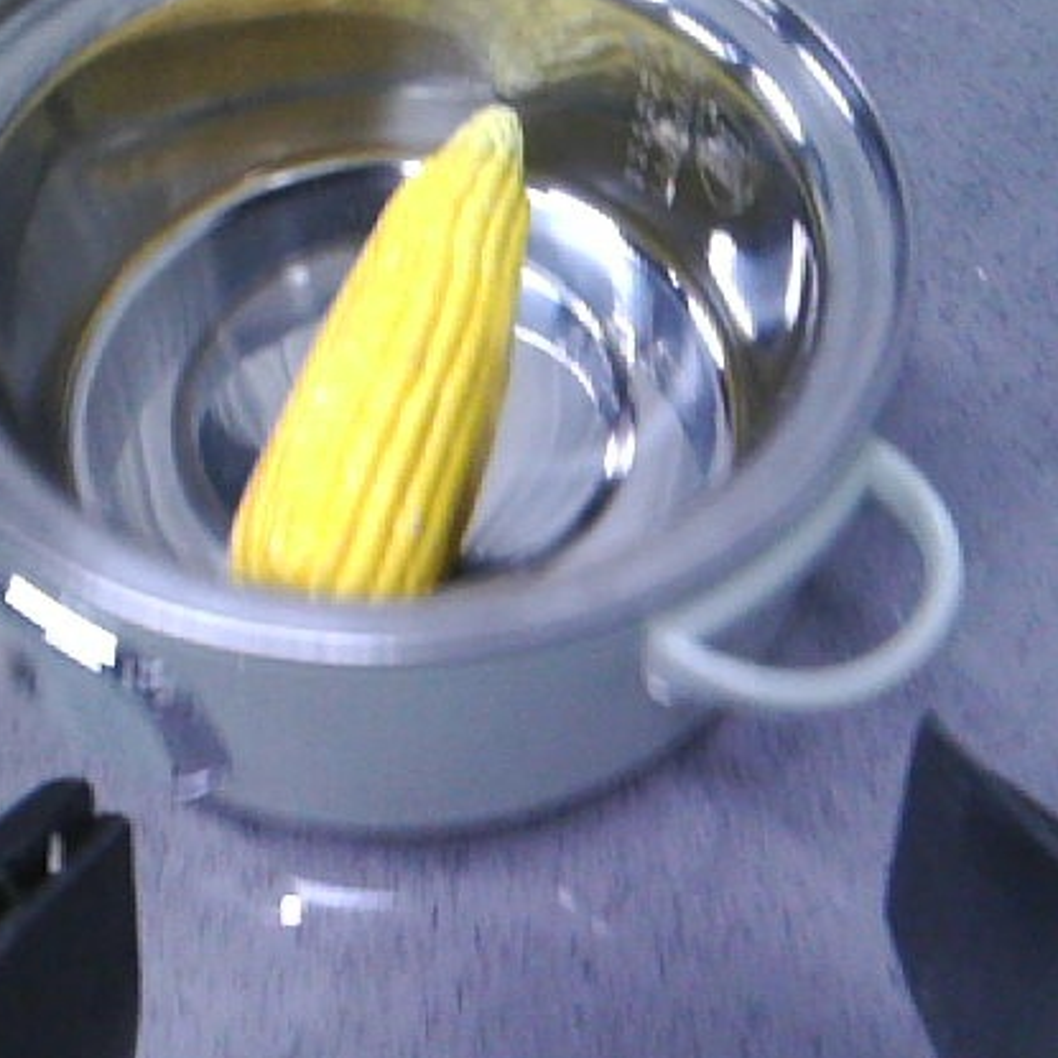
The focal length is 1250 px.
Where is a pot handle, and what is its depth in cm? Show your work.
Position in the image: (689, 671)
Edges: (764, 555), (876, 694)
Size in the image = √((876 − 764)² + (694 − 555)²) = 179 px
Real size ≈ 3.4 cm
Depth = focal length × real size ÷ size in the image = 1250 × 3.4 ÷ 179 = 23.7 cm
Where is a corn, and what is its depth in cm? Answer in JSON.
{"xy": [355, 506], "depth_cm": 29.2}
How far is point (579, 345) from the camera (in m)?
0.378
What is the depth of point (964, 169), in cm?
48.4
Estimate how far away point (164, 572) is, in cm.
23.8
